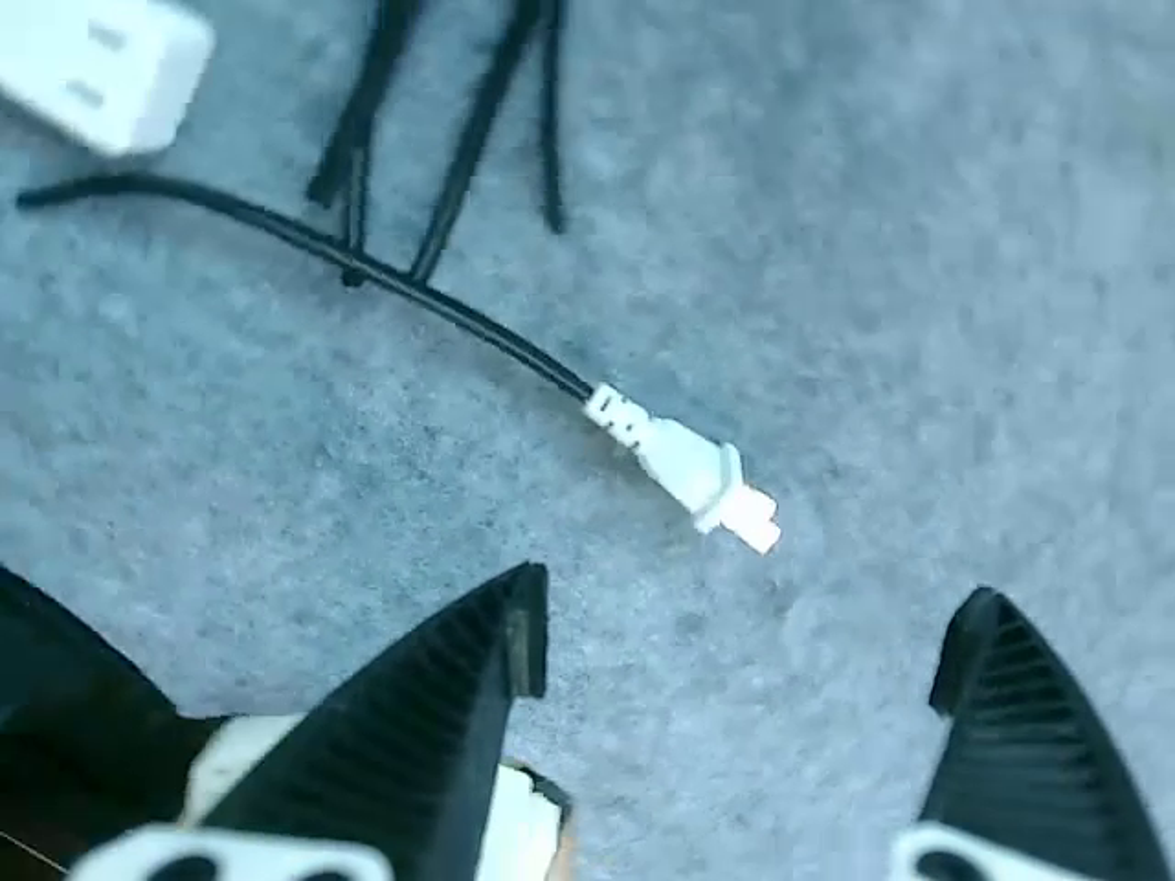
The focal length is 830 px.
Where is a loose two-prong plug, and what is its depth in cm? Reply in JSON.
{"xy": [683, 474], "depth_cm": 18.8}
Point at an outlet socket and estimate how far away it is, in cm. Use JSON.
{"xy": [90, 63], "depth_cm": 15.1}
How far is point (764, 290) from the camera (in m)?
0.19
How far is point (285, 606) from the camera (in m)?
0.22
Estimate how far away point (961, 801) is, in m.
0.08
